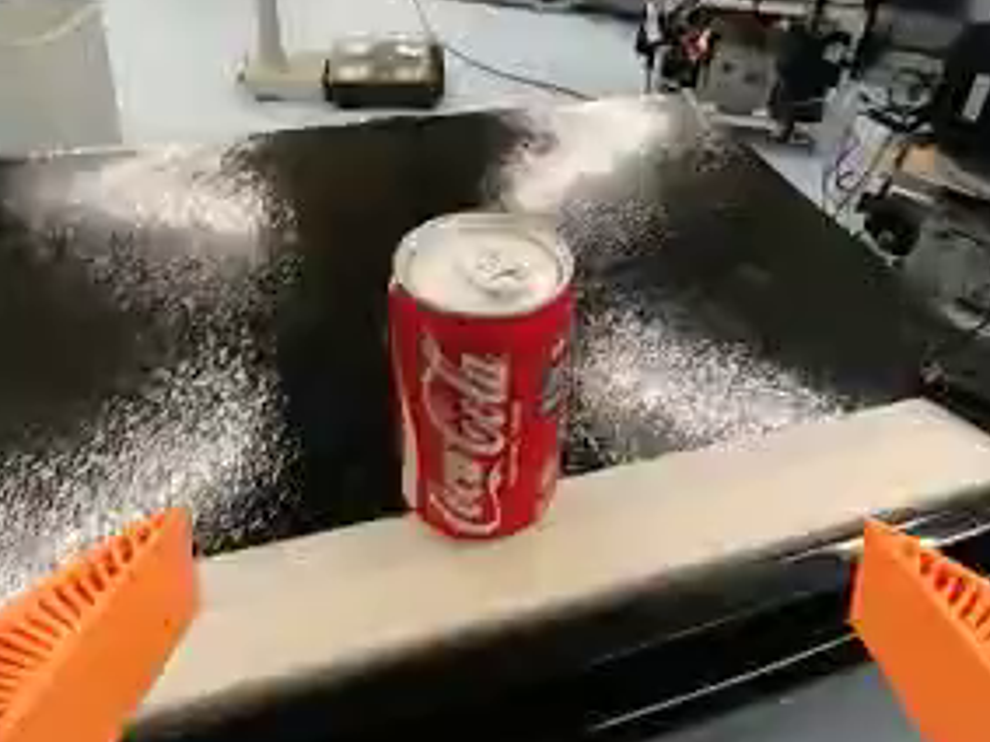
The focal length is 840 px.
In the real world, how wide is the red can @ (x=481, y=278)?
I'd estimate 5.4 centimeters.

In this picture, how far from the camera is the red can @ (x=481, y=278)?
Approximately 24.9 centimeters.

